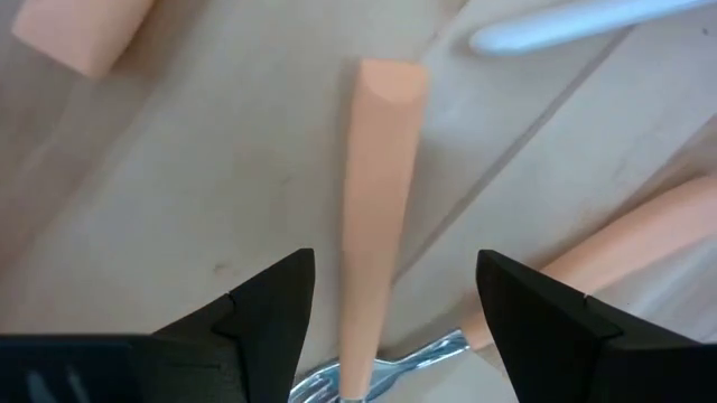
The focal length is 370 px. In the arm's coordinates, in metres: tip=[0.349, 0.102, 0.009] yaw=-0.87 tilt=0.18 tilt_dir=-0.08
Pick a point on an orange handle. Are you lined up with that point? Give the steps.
Orange handle: pixel (670, 223)
Where the gripper would land: (396, 261)
Gap right in the picture ≈ 0.104 m
Gap up in the picture ≈ 0.007 m
Picture right, in the arm's axes = (cos(yaw), sin(yaw)) = (cos(-0.87), sin(-0.87)) = (0.645, -0.764)
Picture up, in the arm's axes = (-sin(yaw), cos(yaw)) = (0.764, 0.645)
Move = gap right × picture right + gap up × picture up = 0.104 × (0.645, -0.764) + 0.007 × (0.764, 0.645) = (0.072, -0.075) m
Goal = tip + move = (0.349, 0.102) + (0.072, -0.075) = (0.421, 0.027) m
Length of the move = √(0.072² + (-0.075)²) = 0.104 m
Lined up (within 0.02 m)? 0.104 ≥ 0.02, so no
